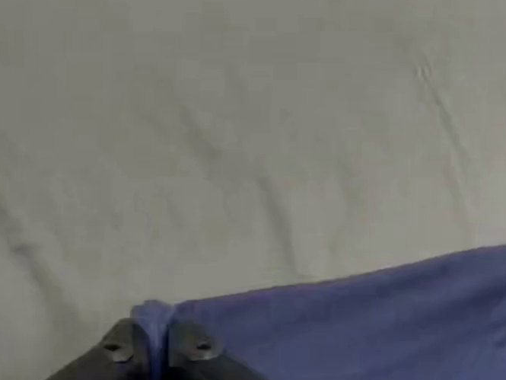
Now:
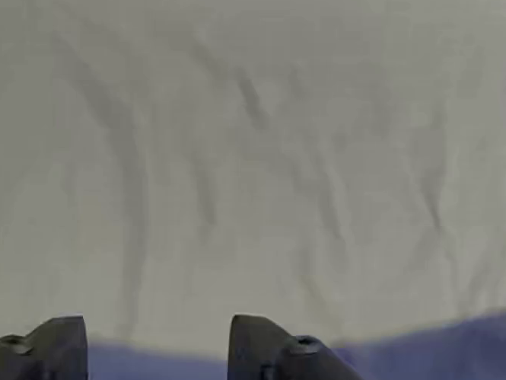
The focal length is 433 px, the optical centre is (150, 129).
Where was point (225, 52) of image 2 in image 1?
[237, 118]
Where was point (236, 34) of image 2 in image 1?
[251, 72]
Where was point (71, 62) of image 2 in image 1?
out of view
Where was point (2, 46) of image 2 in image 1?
out of view
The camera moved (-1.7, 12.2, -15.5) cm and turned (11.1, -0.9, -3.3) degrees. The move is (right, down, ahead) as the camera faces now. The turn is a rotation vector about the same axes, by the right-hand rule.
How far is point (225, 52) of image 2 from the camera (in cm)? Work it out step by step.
Match in image 1: (237, 118)
Lens distortion: small
Corrected for the turn = (237, 118) rotated by (-11.1, 0.9, 3.3) degrees = (244, 208)
Parallax in y = 208 - 52 = 156 px
Pixels from centre = 208 - 129 = 79 px
Depth = (focal length · move down - pixels from centre · move ahead) / parallax = (433 · 12.2 - 79 · (-15.5)) / 156 = (5282.6 - (-1224.5)) / 156 = 6507.1 / 156 = 41.7 cm
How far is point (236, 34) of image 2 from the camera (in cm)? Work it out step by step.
Match in image 1: (251, 72)
Lens distortion: small
Corrected for the turn = (251, 72) rotated by (-11.1, 0.9, 3.3) degrees = (258, 162)
Parallax in y = 162 - 34 = 128 px
Pixels from centre = 162 - 129 = 33 px
Depth = (focal length · move down - pixels from centre · move ahead) / parallax = (433 · 12.2 - 33 · (-15.5)) / 128 = (5282.6 - (-511.5)) / 128 = 5794.1 / 128 = 45.3 cm
